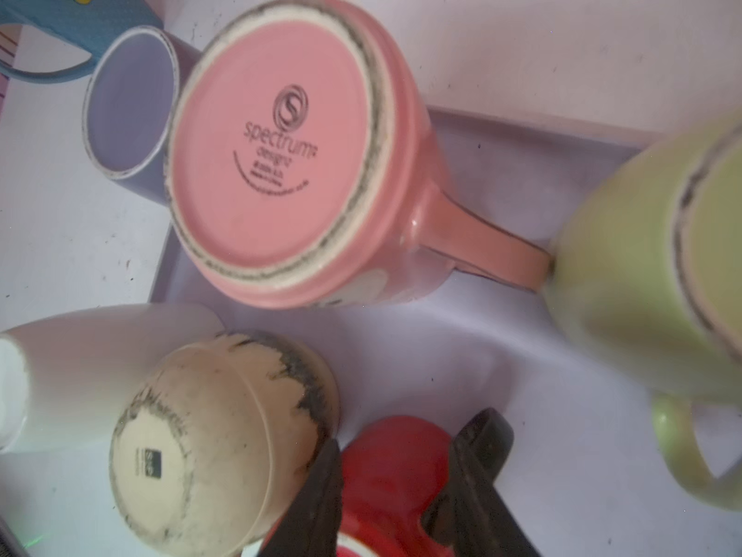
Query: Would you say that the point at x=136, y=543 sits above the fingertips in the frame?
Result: no
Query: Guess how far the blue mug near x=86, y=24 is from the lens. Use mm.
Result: 243
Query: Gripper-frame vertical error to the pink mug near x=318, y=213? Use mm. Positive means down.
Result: -65
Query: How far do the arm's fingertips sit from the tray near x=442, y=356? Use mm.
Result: 92
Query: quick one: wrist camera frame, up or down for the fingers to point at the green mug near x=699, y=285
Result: up
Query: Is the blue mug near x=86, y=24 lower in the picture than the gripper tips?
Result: no
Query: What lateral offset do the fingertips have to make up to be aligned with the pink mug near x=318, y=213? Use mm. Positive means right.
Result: -17
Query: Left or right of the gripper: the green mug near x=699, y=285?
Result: right
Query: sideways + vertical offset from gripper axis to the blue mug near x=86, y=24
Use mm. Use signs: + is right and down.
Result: (-232, -144)
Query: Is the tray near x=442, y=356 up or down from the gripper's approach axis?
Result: down
